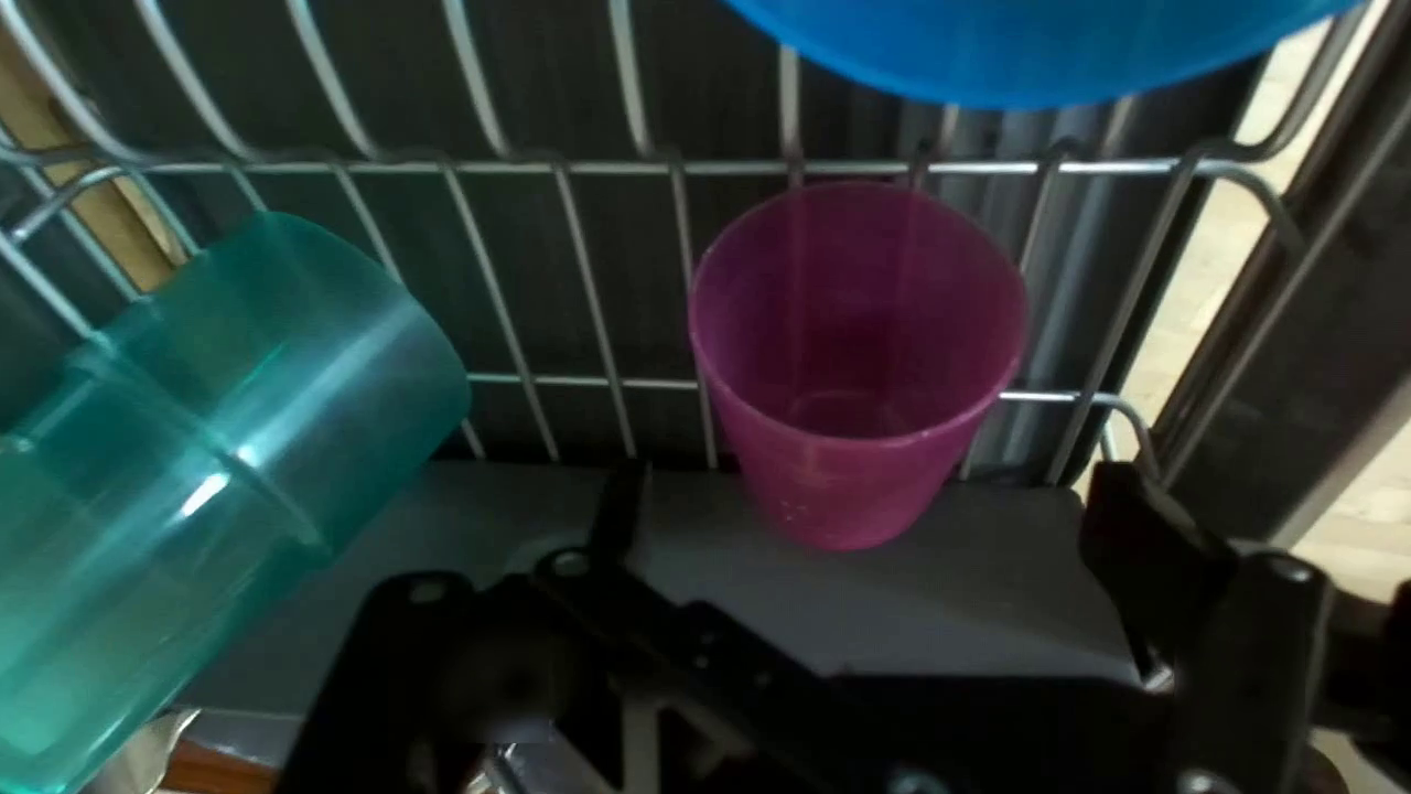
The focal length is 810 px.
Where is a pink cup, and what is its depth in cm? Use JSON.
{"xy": [860, 369], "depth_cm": 25.0}
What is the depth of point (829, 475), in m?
0.182
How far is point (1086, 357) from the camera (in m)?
0.251
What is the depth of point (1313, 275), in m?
0.167
